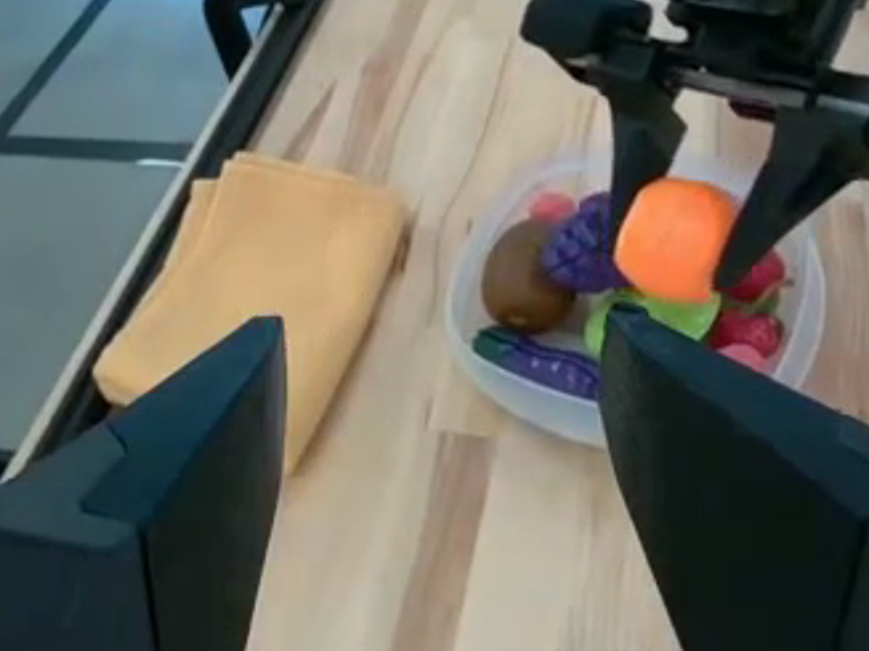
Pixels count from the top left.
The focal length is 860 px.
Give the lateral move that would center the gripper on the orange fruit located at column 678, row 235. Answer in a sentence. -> The off-center distance of the orange fruit located at column 678, row 235 from the gripper centerline is 11.7 centimetres right.
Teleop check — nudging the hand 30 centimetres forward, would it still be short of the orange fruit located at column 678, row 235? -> no
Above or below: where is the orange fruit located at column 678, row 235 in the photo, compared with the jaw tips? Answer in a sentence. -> In the photo, the orange fruit located at column 678, row 235 is above the jaw tips.
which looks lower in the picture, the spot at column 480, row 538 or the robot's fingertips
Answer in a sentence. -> The spot at column 480, row 538 is lower in the picture.
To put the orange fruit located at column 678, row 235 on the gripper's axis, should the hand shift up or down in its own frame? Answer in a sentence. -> In the tool frame, the vertical direction toward the orange fruit located at column 678, row 235 is down.
